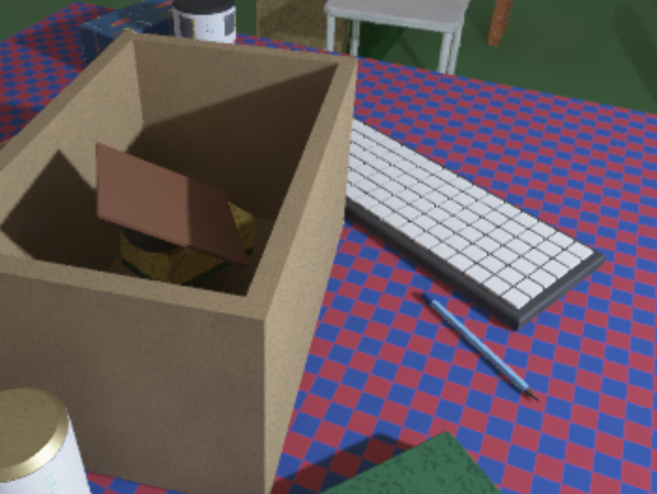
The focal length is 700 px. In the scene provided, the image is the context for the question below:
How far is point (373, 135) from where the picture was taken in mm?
771

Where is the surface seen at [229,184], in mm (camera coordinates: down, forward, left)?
(-58, 645, 93)

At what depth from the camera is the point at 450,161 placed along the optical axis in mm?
770

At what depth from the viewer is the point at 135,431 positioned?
1.349 ft

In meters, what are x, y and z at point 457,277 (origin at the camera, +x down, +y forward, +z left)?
(0.026, 0.603, -0.108)

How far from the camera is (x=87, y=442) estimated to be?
430 millimetres

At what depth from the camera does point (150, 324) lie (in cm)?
34.8

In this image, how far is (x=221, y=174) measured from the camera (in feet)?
2.10

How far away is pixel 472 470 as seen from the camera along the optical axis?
0.44 m

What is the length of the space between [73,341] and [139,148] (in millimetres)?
290

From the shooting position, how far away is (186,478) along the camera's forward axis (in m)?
0.43

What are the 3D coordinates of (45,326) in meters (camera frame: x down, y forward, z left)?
(0.042, 0.365, 0.151)

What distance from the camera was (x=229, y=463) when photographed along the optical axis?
0.41 metres
